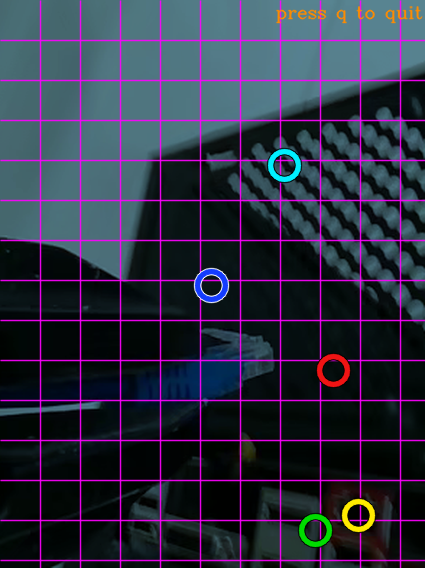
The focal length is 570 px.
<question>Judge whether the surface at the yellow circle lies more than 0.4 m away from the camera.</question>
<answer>No.</answer>
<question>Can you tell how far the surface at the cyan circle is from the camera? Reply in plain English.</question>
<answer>0.215 m or so.</answer>
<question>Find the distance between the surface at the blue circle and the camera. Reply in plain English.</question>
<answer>Approximately 0.219 m.</answer>
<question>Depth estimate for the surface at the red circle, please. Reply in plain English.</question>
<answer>Maybe 0.174 m.</answer>
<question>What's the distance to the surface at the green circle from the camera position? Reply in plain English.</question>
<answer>It's 0.162 m away.</answer>
